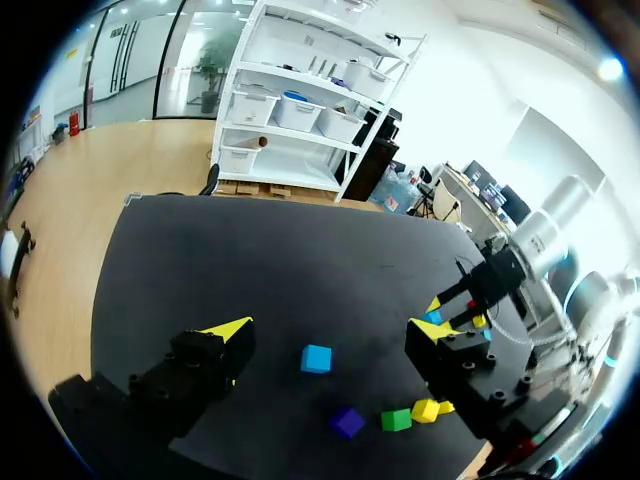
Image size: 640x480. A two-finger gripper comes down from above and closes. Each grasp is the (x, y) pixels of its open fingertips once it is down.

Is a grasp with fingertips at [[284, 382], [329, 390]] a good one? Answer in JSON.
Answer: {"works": false, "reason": "misses"}

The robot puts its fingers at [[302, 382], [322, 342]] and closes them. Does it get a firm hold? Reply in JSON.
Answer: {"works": true}

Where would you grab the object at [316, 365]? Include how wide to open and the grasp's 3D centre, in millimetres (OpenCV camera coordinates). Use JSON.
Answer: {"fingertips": [[292, 358], [332, 364]], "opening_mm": 55, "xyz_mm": [-22, 152, 243]}

